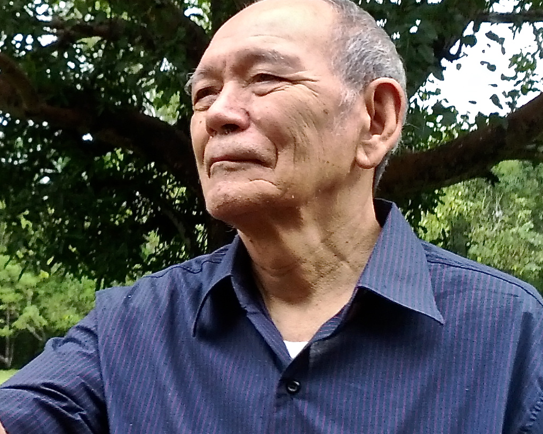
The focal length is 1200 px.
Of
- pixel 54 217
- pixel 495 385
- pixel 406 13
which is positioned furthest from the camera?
pixel 54 217

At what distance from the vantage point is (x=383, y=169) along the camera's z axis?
72.3 inches

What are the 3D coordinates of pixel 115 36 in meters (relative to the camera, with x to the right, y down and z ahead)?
(-1.00, -1.16, 7.67)

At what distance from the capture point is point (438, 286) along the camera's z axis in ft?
5.20

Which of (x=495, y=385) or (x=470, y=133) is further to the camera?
(x=470, y=133)

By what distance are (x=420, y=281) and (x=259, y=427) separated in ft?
0.94

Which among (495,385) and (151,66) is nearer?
(495,385)

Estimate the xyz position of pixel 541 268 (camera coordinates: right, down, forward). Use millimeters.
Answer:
(3190, 606, 14206)

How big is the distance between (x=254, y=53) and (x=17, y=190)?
23.1 feet

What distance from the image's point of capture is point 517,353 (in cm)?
150

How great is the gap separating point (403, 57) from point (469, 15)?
0.85m

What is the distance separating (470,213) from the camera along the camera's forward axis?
1102cm

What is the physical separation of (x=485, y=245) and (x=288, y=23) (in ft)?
36.0

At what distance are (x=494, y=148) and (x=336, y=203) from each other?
5942 mm

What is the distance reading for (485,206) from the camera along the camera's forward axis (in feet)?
37.3

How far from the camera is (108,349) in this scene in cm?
163

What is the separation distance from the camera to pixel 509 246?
13.2m

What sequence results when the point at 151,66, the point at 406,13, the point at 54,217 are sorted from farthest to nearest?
the point at 54,217
the point at 151,66
the point at 406,13

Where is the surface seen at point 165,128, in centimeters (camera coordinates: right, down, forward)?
(-71, -59, 798)

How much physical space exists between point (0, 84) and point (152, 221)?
1.93 metres

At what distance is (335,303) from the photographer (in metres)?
1.65

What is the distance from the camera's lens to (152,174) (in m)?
8.58

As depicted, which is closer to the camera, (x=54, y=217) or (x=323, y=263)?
(x=323, y=263)
